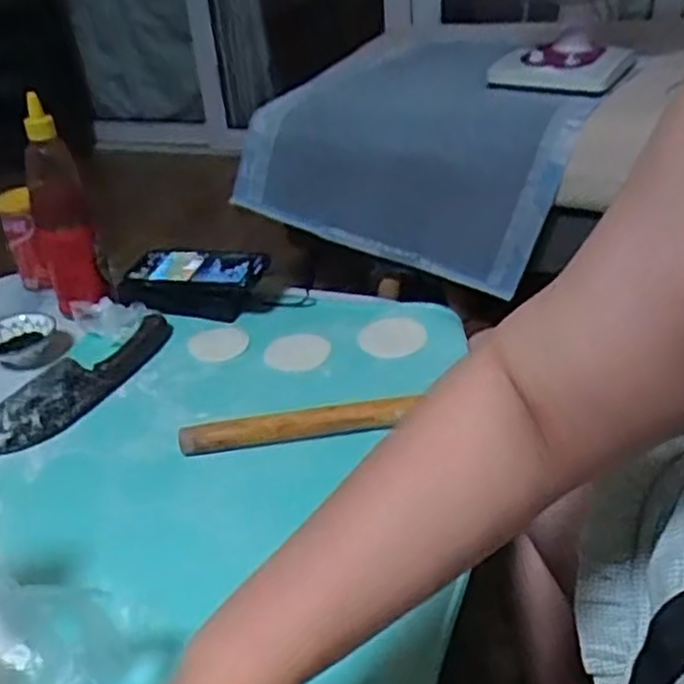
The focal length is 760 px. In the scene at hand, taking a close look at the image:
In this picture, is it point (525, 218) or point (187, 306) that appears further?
point (525, 218)

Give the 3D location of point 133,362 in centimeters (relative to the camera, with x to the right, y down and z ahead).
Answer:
(-22.4, 2.2, 81.6)

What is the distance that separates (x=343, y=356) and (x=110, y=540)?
30.8 cm

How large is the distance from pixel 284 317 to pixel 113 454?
28.3 centimetres

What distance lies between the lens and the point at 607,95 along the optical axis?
1439mm

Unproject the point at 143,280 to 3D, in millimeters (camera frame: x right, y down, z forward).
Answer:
(-231, -71, 885)

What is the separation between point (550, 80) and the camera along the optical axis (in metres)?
1.60

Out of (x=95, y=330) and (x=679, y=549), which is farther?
(x=95, y=330)

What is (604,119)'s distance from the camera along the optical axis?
1.42 metres

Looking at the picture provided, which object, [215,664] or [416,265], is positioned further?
[416,265]

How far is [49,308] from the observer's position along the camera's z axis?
3.112 ft

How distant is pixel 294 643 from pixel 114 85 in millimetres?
2492

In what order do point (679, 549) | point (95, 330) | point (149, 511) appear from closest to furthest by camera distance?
1. point (679, 549)
2. point (149, 511)
3. point (95, 330)

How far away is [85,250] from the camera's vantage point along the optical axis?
85.9 centimetres

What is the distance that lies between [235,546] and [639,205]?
437mm

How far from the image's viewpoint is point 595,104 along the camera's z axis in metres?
1.42

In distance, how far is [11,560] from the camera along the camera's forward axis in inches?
23.11

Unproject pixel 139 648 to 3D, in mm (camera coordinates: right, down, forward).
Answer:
(-138, 210, 519)

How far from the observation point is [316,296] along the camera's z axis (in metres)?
0.92

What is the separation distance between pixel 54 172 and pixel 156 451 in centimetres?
36.9

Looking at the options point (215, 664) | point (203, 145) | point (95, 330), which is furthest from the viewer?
point (203, 145)

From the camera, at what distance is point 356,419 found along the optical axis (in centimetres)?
69.6

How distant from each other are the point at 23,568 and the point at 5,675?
0.13 metres
